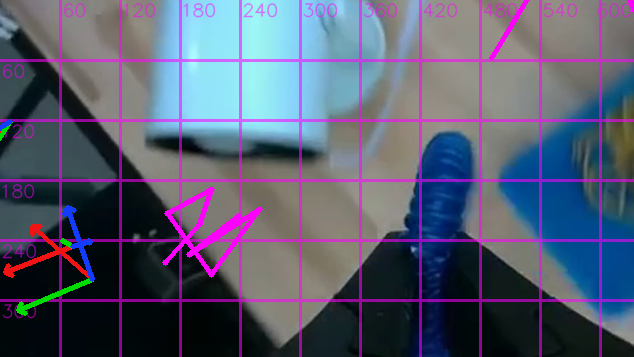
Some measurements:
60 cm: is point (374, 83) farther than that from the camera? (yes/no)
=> no
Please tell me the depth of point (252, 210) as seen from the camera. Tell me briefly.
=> The depth of point (252, 210) is 46.7 cm.
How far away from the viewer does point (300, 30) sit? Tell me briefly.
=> The camera is separated from point (300, 30) by 28.8 cm.
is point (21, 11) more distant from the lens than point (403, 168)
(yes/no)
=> yes
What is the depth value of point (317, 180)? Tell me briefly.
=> Seen from the camera, point (317, 180) lies at a depth of 43.8 cm.
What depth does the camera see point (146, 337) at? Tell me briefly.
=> The camera is separated from point (146, 337) by 49.6 cm.
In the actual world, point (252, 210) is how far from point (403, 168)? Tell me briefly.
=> Point (252, 210) and point (403, 168) are 14.2 cm apart.
